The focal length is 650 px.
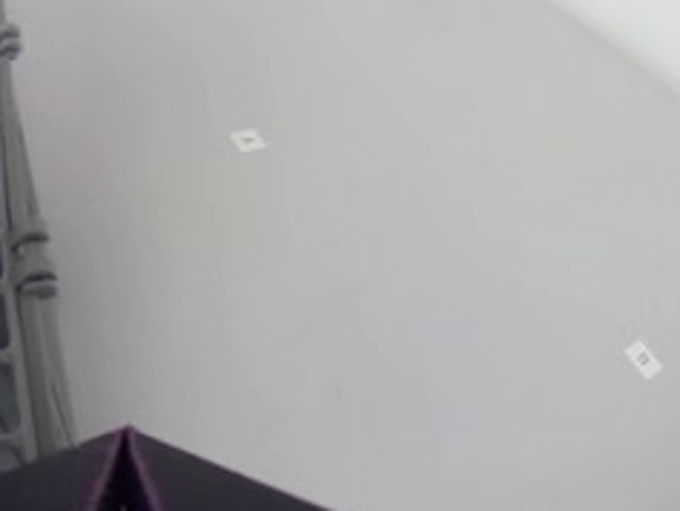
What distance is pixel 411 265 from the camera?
0.302m

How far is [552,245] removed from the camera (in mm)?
330

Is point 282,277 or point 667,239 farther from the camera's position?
point 667,239

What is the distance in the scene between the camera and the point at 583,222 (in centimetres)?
34.8

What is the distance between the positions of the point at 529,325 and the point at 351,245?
3.57 inches

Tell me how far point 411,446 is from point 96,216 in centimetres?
17.9

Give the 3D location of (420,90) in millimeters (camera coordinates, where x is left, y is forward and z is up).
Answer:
(-57, 420, 106)

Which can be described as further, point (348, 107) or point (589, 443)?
point (348, 107)

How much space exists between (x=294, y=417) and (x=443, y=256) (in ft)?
0.375

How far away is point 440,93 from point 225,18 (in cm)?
17.1

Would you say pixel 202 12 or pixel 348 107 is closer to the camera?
pixel 348 107

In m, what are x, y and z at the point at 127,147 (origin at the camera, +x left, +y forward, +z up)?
(0.112, 0.335, 0.059)

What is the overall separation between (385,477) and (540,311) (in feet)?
0.382

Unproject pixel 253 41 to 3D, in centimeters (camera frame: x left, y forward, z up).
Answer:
(5.5, 44.0, 15.0)

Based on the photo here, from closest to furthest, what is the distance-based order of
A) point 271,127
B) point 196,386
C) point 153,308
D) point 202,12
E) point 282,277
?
point 196,386 < point 153,308 < point 282,277 < point 271,127 < point 202,12

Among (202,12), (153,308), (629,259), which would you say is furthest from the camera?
(202,12)

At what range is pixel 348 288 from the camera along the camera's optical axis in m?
0.286

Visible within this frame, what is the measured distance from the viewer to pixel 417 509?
21.8cm

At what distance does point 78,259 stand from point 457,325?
0.170 meters

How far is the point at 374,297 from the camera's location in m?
0.285

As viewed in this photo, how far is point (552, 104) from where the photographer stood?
1.430 feet

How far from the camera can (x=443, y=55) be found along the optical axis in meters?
0.462

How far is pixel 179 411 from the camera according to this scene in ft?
0.750
